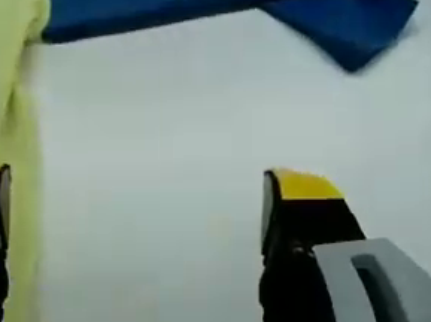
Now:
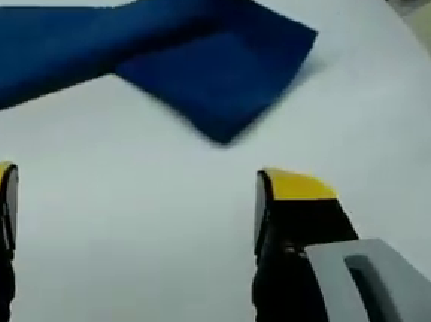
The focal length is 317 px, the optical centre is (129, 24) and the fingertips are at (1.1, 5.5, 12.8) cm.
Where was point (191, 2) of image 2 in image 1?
out of view
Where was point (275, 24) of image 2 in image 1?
out of view
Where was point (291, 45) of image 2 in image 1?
[395, 9]
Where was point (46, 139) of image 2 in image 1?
[184, 62]
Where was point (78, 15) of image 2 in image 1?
out of view
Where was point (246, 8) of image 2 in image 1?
out of view
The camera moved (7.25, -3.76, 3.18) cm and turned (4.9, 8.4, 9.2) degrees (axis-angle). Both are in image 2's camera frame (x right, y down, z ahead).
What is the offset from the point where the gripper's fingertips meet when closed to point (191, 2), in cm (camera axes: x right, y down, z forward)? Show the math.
Same point in image 1: out of view, so can't triangulate
Depth by eye ≈ 21.0 cm
Right of the camera = (x - centre x) × depth / focal length = (191 - 129) × 21.0 / 317 = 4.1 cm
Down from the camera = (y - centre y) × depth / focal length = (2 - 24) × 21.0 / 317 = -1.5 cm
Offset = (right, down, depth) - fingertips = (4.1, -1.5, 21.0) - (1.1, 5.5, 12.8) = (3.0, -7.0, 8.2) cm
Between the fingers? no
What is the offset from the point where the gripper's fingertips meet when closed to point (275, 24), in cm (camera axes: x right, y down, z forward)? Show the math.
Same point in image 1: out of view, so can't triangulate
Depth by eye ≈ 17.9 cm
Right of the camera ≈ 8.9 cm
Down from the camera ≈ 0.0 cm
Offset = (right, down, depth) - fingertips = (8.9, 0.0, 17.9) - (1.1, 5.5, 12.8) = (7.8, -5.5, 5.1) cm
Between the fingers? no
